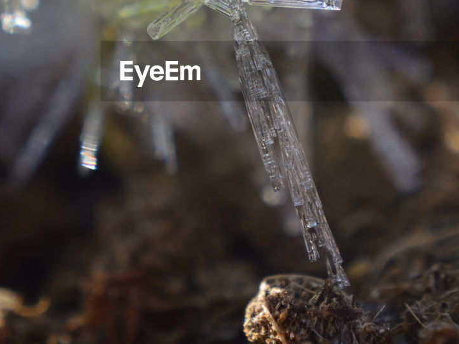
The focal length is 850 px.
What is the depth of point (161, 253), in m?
0.057
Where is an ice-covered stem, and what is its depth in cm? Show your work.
Location: (281, 142)
Edge pixels: (235, 19), (338, 285)
Span in the image = √((338 - 235)² + (285 - 19)²) = 285 px
True span ≈ 1.5 cm
Distance = focal length × true span / span in the image = 850 × 1.5 / 285 = 4.5 cm
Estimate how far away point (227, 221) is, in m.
0.063
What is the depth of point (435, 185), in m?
0.062
